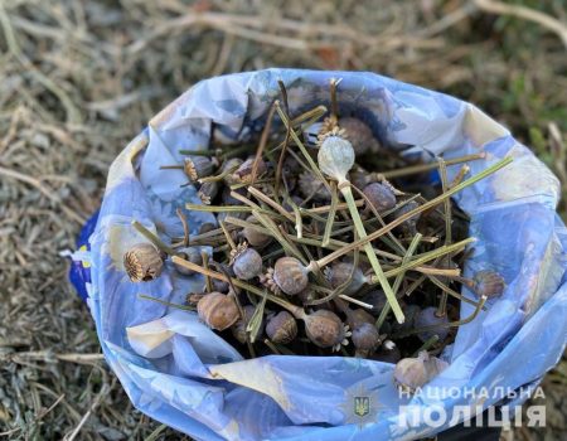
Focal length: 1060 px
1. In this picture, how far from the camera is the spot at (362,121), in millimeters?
846 mm
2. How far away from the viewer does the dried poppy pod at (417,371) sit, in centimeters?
70.7 cm
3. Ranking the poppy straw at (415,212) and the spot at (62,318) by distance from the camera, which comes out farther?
The spot at (62,318)
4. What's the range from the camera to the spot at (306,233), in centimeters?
76.6 cm
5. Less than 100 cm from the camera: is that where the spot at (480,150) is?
Yes
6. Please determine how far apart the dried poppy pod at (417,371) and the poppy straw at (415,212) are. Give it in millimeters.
114 mm
